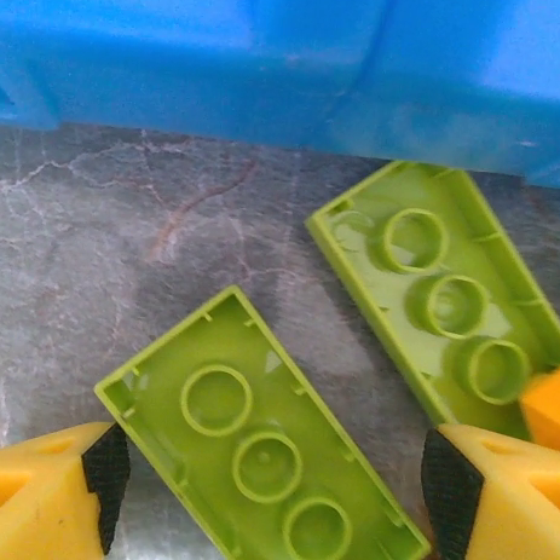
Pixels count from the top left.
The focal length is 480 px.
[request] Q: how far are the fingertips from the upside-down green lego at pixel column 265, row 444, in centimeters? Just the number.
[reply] 0.4
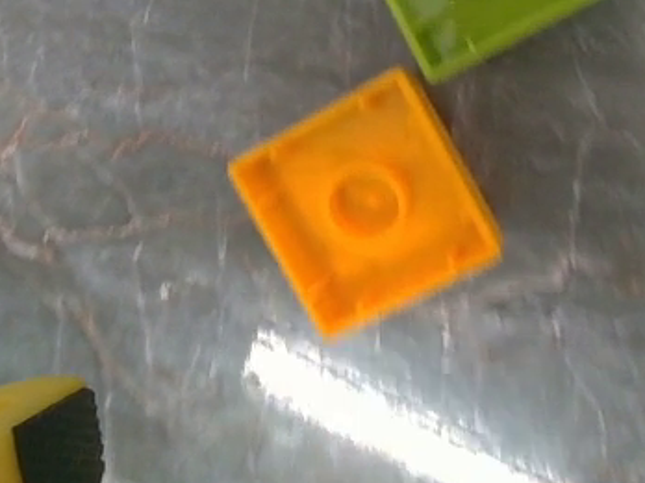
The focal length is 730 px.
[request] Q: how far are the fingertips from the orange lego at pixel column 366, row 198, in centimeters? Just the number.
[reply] 3.3
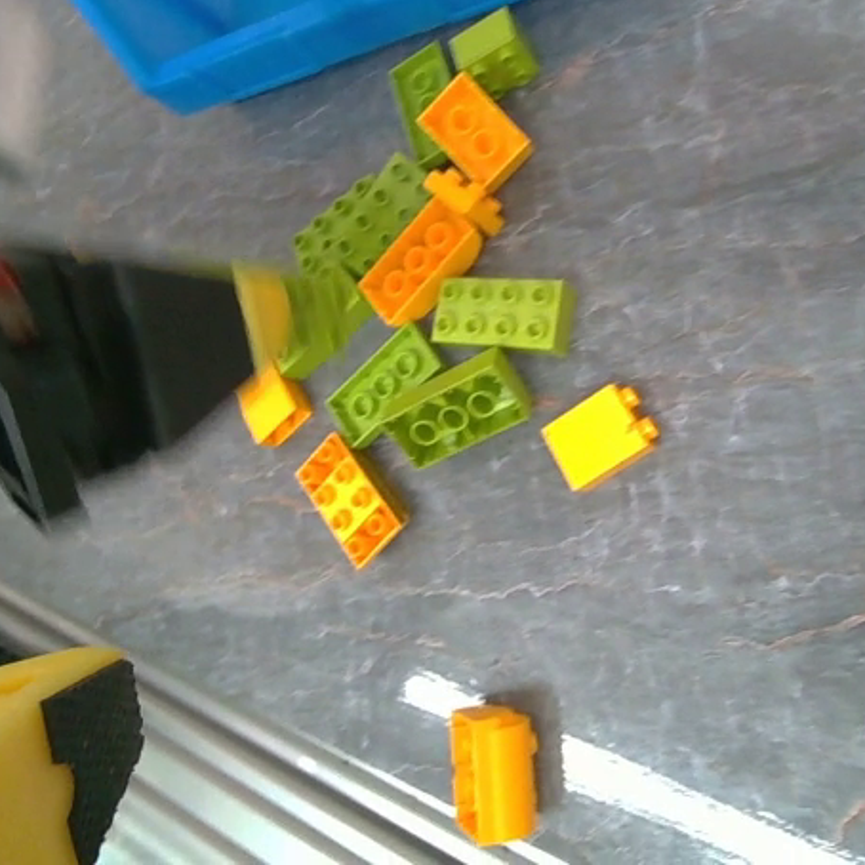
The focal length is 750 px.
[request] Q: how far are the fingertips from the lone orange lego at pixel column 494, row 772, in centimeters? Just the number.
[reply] 23.9
